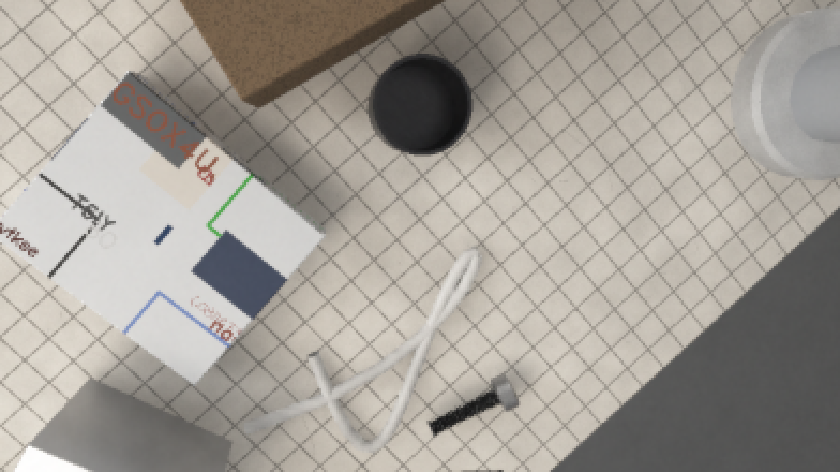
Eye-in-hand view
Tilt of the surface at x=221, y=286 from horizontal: 0 degrees
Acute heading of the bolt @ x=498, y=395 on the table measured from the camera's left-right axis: 24 degrees
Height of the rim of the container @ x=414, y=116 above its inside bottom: 3 cm
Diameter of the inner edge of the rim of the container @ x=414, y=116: 4 cm
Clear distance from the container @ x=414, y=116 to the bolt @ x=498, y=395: 12 cm
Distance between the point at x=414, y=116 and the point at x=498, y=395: 15 cm
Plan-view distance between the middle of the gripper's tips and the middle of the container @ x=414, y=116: 11 cm
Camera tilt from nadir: 12 degrees
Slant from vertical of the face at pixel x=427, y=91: 90 degrees
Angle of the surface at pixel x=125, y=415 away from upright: 0 degrees
